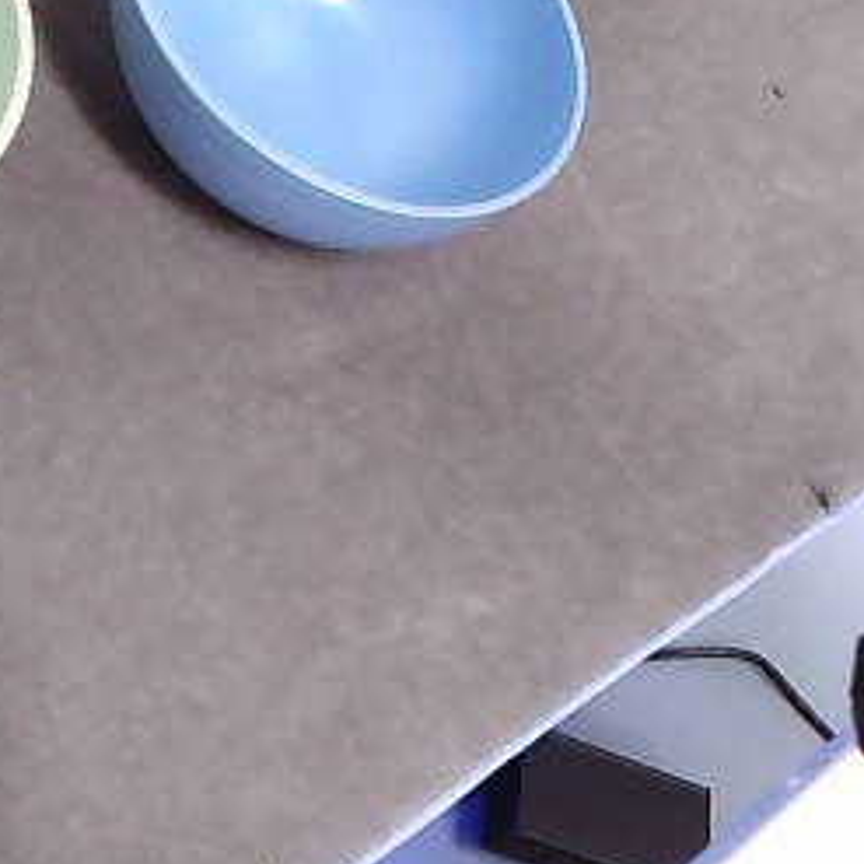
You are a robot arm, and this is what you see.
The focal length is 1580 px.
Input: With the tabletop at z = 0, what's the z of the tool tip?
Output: The tips are 21.8 cm up.
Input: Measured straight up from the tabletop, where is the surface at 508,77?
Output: Its height is 3.5 cm.
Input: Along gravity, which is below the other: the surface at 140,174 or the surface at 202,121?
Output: It's the surface at 140,174.
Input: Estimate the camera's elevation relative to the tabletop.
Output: The camera is at 33.3 cm.
